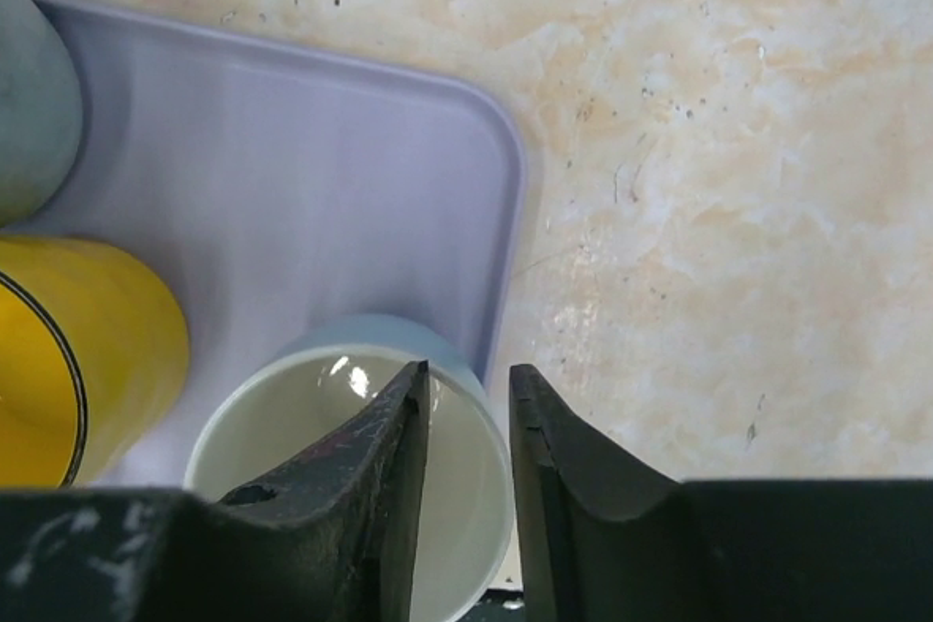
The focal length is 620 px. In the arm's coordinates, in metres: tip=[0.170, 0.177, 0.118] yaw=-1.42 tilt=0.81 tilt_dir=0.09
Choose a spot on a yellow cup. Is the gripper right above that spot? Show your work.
Yellow cup: at (75, 356)
Where the gripper would land: (455, 329)
Error right in the image ≈ -0.102 m
Error up in the image ≈ 0.003 m
Image right, in the arm's axes = (cos(yaw), sin(yaw)) = (cos(-1.42), sin(-1.42)) = (0.150, -0.989)
Image up, in the arm's axes = (-sin(yaw), cos(yaw)) = (0.989, 0.150)
Move = error right × image right + error up × image up = -0.102 × (0.150, -0.989) + 0.003 × (0.989, 0.150) = (-0.012, 0.101) m
Target = tip + move = (0.170, 0.177) + (-0.012, 0.101) = (0.158, 0.278) m
Distance to move = √((-0.012)² + 0.101²) = 0.102 m
Lined up (within 0.02 m)? 0.102 ≥ 0.02, so no
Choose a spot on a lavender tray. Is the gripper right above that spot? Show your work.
Lavender tray: at (298, 149)
Where the gripper would land: (455, 329)
Error right in the image ≈ -0.061 m
Error up in the image ≈ 0.070 m
Image right, in the arm's axes = (cos(yaw), sin(yaw)) = (cos(-1.42), sin(-1.42)) = (0.150, -0.989)
Image up, in the arm's axes = (-sin(yaw), cos(yaw)) = (0.989, 0.150)
Move = error right × image right + error up × image up = -0.061 × (0.150, -0.989) + 0.070 × (0.989, 0.150) = (0.060, 0.071) m
Target = tip + move = (0.170, 0.177) + (0.060, 0.071) = (0.230, 0.248) m
Distance to move = √(0.060² + 0.071²) = 0.093 m
Lined up (within 0.02 m)? 0.093 ≥ 0.02, so no
